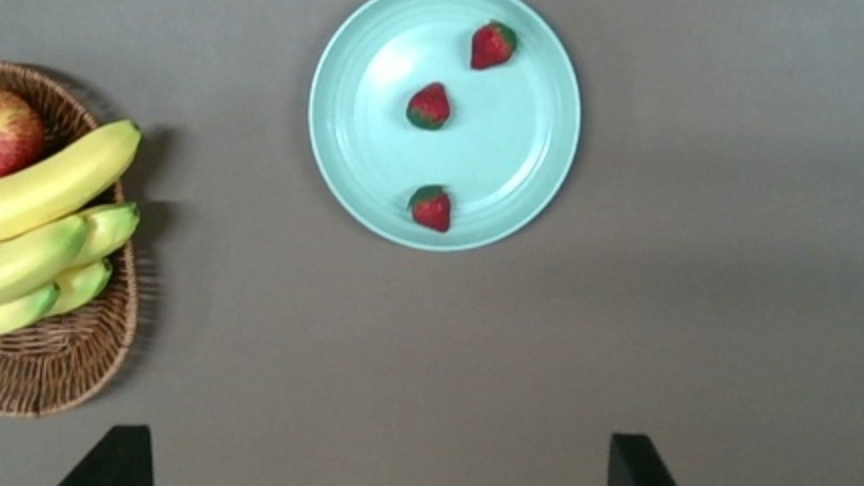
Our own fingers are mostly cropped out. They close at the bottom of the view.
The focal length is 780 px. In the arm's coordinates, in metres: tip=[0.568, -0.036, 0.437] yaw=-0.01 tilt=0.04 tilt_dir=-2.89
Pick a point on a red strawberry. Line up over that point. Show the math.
Red strawberry: at (431, 205)
Spot straight below the gripper: (439, 213)
Offset right in the picture ~ -0.007 m
Offset up in the picture ~ 0.007 m
Picture right, in the arm's axes = (cos(yaw), sin(yaw)) = (cos(-0.01), sin(-0.01)) = (1.000, -0.010)
Picture up, in the arm's axes = (-sin(yaw), cos(yaw)) = (0.010, 1.000)
Move = offset right * picture right + offset up * picture up = -0.007 * (1.000, -0.010) + 0.007 * (0.010, 1.000) = (-0.007, 0.007) m
New position = tip + move = (0.568, -0.036) + (-0.007, 0.007) = (0.561, -0.029) m
Distance to move = sqrt((-0.007)**2 + 0.007**2) = 0.010 m
Lined up to begin with (within 0.02 m)? 0.010 < 0.02, so yes
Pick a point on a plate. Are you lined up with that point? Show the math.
Plate: at (501, 155)
Spot straight below the gripper: (439, 213)
Offset right in the picture ~ 0.046 m
Offset up in the picture ~ 0.041 m
Picture right, in the arm's axes = (cos(yaw), sin(yaw)) = (cos(-0.01), sin(-0.01)) = (1.000, -0.010)
Picture up, in the arm's axes = (-sin(yaw), cos(yaw)) = (0.010, 1.000)
Move = offset right * picture right + offset up * picture up = 0.046 * (1.000, -0.010) + 0.041 * (0.010, 1.000) = (0.046, 0.041) m
New position = tip + move = (0.568, -0.036) + (0.046, 0.041) = (0.614, 0.005) m
Distance to move = sqrt(0.046**2 + 0.041**2) = 0.062 m
Lined up (within 0.02 m)? 0.062 >= 0.02, so no
